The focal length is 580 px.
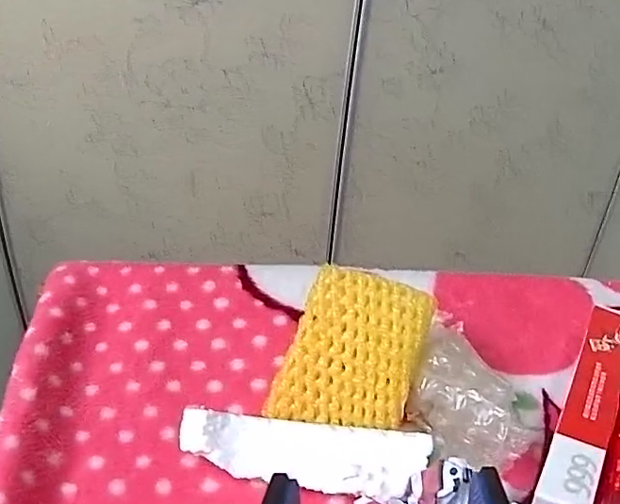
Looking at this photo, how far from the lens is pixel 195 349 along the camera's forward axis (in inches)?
11.36

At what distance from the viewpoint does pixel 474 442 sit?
0.227m

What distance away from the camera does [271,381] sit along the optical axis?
0.276 meters

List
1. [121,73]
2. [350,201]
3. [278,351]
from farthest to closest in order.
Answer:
[350,201] → [121,73] → [278,351]

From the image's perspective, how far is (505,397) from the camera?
0.750 feet

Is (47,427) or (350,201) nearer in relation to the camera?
(47,427)

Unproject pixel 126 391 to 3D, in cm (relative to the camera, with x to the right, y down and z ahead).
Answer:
(-8.9, 6.4, 26.2)

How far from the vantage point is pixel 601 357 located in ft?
0.818

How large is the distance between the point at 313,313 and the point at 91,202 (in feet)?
1.465

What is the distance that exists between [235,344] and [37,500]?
12.9 cm

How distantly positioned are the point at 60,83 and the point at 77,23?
65 mm

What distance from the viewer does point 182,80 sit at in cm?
56.8

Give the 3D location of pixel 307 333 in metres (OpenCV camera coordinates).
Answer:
(-0.001, 0.035, 0.251)

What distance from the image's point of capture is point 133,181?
2.016 ft

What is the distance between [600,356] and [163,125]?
485 millimetres

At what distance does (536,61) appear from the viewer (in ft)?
2.015

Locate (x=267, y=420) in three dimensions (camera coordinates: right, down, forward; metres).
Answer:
(-0.018, 0.067, 0.227)

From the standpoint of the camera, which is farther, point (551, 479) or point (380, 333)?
point (380, 333)

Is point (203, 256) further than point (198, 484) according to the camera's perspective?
Yes

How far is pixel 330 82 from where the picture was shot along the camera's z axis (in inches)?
23.54

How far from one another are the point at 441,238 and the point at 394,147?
0.149m

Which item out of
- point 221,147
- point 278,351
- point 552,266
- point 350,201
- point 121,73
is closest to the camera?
point 278,351

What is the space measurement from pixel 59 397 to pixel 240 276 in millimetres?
125
